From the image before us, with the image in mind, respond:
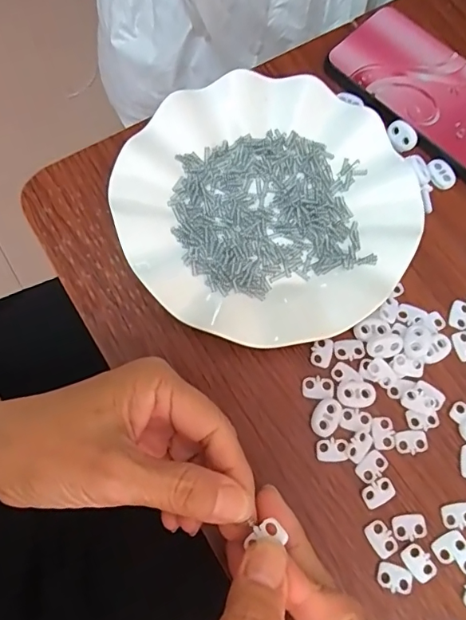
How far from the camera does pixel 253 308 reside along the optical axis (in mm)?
287

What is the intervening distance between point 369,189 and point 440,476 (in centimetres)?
18.4

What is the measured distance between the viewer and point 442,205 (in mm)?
327

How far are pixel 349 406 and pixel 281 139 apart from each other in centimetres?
18.4

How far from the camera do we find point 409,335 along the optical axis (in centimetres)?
29.1

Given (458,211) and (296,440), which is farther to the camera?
(458,211)

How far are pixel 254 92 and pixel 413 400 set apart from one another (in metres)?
0.227

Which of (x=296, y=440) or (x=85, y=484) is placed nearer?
(x=85, y=484)

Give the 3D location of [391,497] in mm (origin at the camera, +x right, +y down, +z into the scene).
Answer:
(90, 106, 269)

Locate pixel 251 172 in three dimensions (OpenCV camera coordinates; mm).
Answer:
(13, -93, 323)

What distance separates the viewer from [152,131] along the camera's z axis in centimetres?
31.2

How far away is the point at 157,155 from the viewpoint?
0.312m

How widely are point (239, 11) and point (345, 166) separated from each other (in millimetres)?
376

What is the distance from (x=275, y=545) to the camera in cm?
19.3

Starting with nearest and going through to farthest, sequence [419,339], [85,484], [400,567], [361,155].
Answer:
[85,484]
[400,567]
[419,339]
[361,155]

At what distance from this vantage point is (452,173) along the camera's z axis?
1.080 feet

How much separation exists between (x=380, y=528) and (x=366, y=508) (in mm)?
12

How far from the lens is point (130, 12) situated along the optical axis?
2.124 ft

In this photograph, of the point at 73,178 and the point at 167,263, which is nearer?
the point at 167,263

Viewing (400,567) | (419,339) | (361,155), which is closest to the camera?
(400,567)

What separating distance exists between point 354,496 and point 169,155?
24.0cm

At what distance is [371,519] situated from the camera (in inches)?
10.48

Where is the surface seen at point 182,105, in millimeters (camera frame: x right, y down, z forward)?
(-34, -136, 317)
